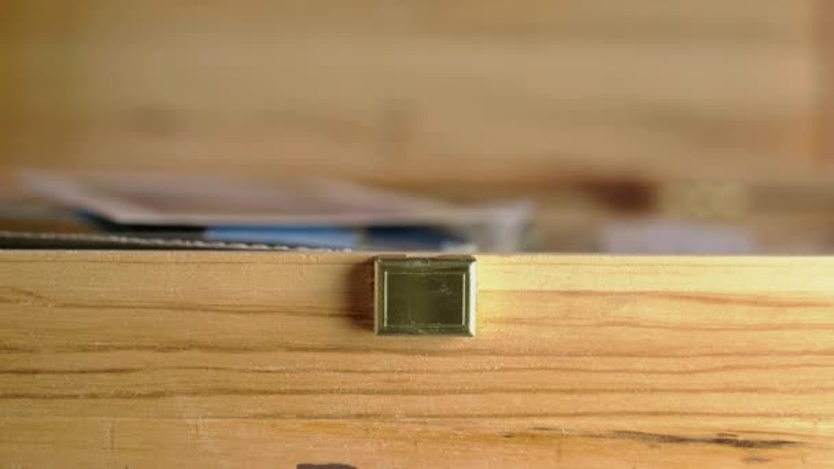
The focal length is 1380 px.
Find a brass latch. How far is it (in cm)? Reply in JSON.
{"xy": [424, 295], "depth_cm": 33.5}
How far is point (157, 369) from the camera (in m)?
0.341
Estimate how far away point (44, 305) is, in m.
0.339
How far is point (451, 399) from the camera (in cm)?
34.2
